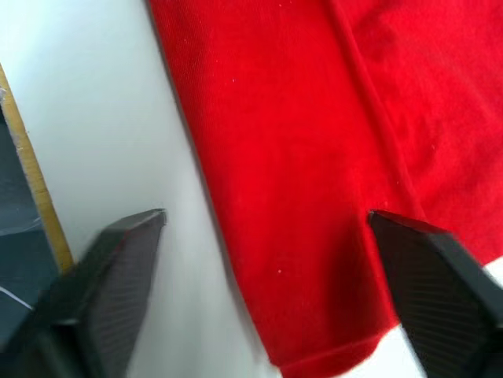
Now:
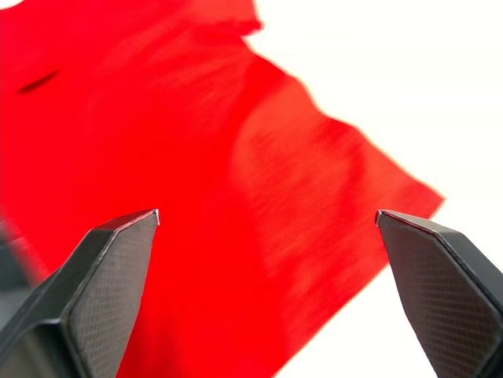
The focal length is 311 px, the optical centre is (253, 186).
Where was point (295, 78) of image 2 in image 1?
out of view
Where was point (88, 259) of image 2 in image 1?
on the gripper
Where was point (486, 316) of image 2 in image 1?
on the gripper
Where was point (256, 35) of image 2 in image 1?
out of view
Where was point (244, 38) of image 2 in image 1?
out of view
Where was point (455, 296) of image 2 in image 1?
on the gripper
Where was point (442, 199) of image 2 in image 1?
out of view
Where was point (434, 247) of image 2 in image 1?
on the gripper
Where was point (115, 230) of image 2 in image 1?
on the gripper
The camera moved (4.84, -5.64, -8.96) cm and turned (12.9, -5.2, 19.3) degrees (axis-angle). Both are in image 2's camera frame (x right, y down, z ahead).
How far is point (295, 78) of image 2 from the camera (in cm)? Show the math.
Same point in image 1: out of view, so can't triangulate
Depth: about 28.8 cm
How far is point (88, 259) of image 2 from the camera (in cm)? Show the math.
Same point in image 1: it moves with the camera, so can't triangulate
Depth: about 6.4 cm
